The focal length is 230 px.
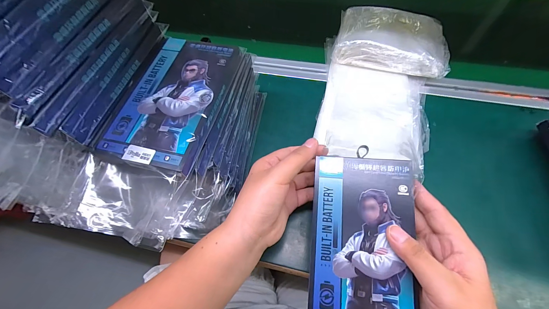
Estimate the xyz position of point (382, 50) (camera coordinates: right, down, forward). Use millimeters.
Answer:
(167, -160, 361)

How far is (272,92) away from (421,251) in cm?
29.6

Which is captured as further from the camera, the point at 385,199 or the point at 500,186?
the point at 500,186

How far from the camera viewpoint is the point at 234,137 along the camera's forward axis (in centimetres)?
28.8

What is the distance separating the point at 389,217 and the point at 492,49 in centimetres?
66.8

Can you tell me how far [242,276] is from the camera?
22.4 cm

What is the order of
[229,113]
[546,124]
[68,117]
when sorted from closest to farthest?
[68,117] < [229,113] < [546,124]

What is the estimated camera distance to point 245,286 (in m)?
0.393

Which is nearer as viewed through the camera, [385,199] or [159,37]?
[385,199]

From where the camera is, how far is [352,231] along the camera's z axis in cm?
22.6

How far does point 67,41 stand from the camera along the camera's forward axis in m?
0.189

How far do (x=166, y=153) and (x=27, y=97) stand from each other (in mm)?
102

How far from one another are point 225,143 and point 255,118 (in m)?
0.100

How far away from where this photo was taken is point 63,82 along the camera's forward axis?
0.194 meters

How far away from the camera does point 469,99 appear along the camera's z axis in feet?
1.226

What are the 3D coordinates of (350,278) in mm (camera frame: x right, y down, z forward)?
(70, 114, 216)

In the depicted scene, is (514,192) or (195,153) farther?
(514,192)

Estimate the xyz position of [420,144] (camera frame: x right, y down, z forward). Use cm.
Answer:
(20.3, -1.3, 32.5)

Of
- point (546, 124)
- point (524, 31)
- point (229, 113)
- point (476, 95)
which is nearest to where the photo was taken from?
point (229, 113)

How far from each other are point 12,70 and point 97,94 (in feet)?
0.200

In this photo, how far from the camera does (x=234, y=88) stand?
280 mm

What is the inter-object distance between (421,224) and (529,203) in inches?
7.36

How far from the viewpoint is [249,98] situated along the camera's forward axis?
1.080ft
